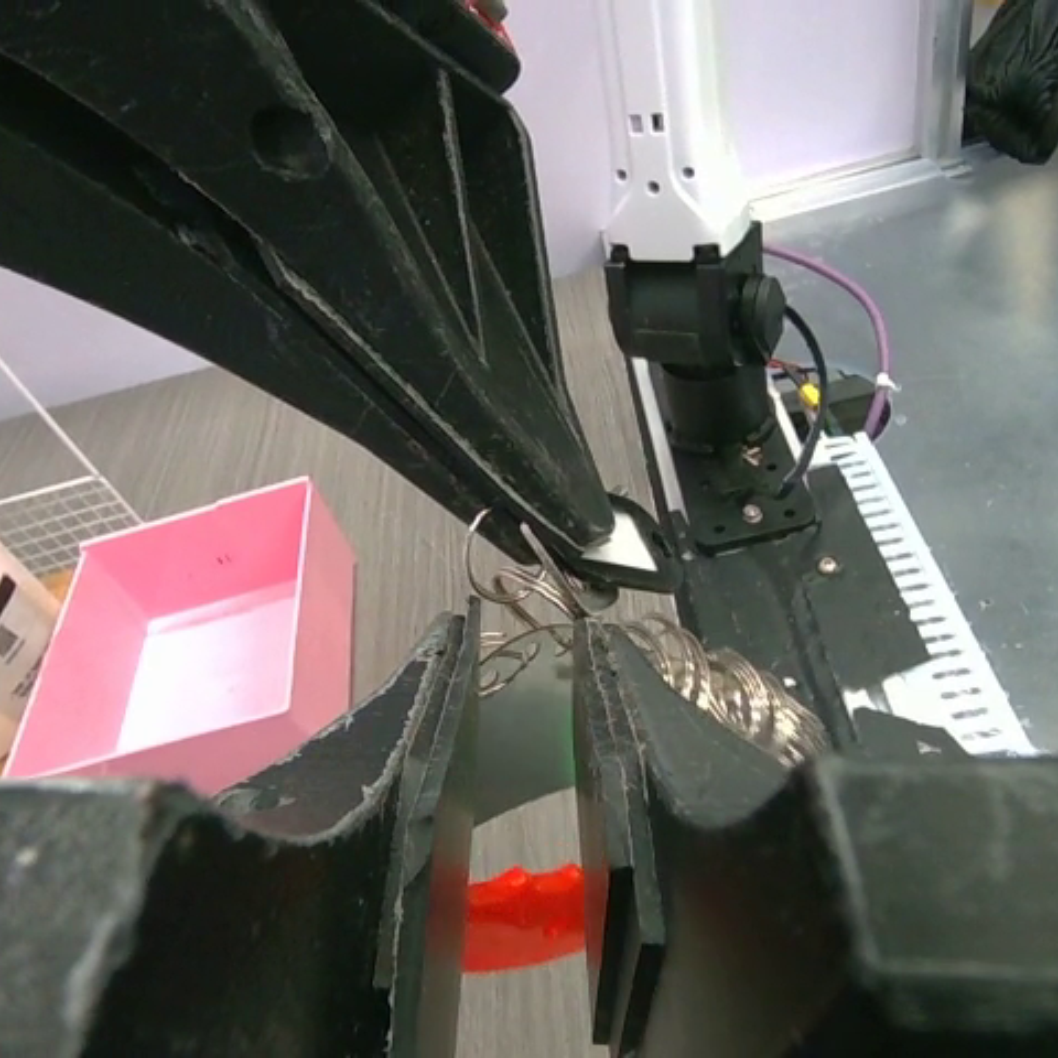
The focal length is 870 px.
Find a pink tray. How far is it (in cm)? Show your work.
Location: (199, 660)
Edges: (59, 621), (351, 644)
Apparent size = sqrt((351 - 59)^2 + (644 - 621)^2) = 293 px
Physical size: about 16.5 cm
Distance from the camera = focal length * physical size / apparent size = 870 * 16.5 / 293 = 49.0 cm
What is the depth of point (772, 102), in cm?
71.2
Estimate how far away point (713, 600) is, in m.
0.471
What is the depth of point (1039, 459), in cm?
48.3
